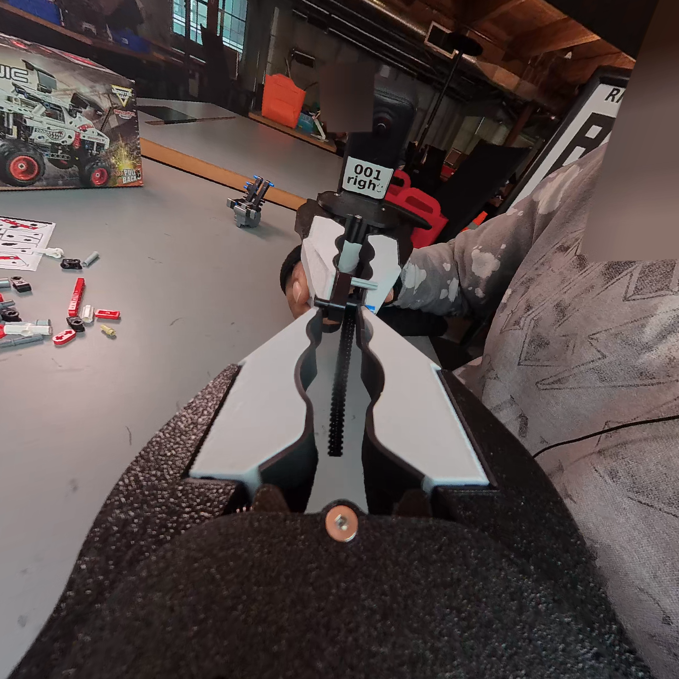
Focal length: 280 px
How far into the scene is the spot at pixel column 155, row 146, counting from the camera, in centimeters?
58.9 cm from the camera.
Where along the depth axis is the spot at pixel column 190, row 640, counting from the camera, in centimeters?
It's about 3.9 cm away.
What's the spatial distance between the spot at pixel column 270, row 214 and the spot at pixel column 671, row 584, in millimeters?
Straight line: 677 mm.
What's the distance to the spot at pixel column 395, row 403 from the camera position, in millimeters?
82 mm, roughly.
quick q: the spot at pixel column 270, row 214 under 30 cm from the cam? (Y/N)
N
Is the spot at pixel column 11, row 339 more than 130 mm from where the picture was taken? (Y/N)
Y
